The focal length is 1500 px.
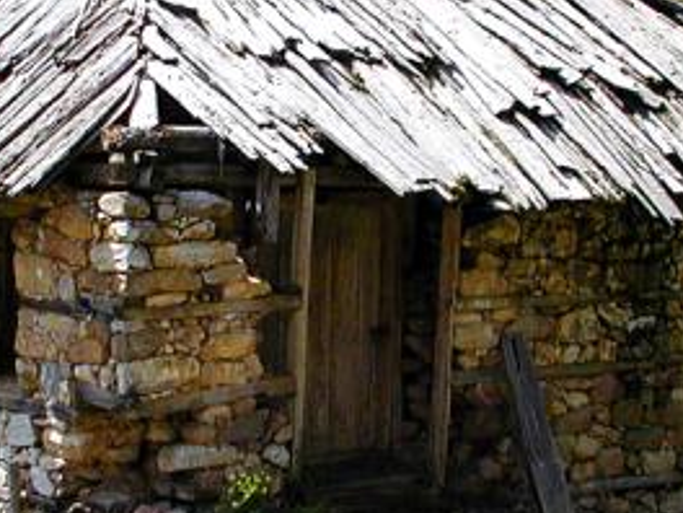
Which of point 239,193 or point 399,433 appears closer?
point 239,193

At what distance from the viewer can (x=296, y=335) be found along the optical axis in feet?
31.9

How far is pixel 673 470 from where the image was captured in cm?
1170

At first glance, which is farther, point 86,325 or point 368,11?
point 368,11

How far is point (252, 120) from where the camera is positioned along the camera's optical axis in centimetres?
882

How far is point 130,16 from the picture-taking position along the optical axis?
957cm

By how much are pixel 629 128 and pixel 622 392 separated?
6.64 feet

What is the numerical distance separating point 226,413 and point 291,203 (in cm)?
140

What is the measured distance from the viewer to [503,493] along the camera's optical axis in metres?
10.8

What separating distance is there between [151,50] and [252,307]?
1.70 m

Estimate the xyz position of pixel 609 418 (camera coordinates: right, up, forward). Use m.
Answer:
(2.01, -1.21, 11.35)

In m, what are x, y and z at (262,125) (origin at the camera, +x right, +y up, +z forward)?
(-0.47, 0.77, 8.83)

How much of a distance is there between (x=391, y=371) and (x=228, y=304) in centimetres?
215

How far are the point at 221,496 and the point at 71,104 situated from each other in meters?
2.61

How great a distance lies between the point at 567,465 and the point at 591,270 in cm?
144

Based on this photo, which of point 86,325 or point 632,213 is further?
point 632,213

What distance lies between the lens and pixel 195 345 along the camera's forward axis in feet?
30.3

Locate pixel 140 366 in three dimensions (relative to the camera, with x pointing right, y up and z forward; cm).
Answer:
(-120, -66, 895)

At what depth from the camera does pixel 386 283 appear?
1097 cm

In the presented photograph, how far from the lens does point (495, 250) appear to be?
34.5ft

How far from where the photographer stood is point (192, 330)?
919cm
